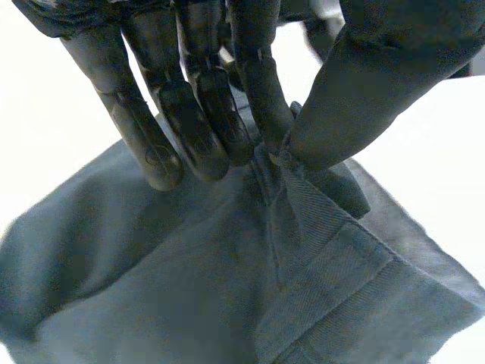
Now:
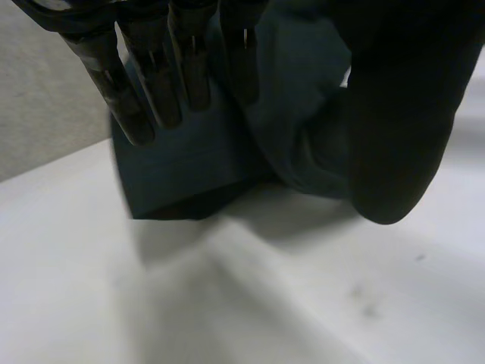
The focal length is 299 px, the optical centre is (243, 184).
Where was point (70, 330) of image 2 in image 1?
out of view
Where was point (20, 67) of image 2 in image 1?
out of view
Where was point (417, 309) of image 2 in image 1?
out of view
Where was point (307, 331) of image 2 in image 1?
out of view
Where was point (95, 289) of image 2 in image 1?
out of view
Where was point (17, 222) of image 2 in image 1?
out of view
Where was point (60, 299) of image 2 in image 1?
out of view
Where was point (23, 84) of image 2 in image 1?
out of view
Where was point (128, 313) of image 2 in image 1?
out of view
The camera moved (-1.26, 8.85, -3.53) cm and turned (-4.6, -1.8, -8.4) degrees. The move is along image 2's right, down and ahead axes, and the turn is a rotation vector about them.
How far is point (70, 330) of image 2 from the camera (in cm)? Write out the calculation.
Same point in image 1: out of view, so can't triangulate
Depth by eye ≈ 30.0 cm
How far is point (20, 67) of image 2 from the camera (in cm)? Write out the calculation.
Same point in image 1: out of view, so can't triangulate
Depth by eye ≈ 56.8 cm
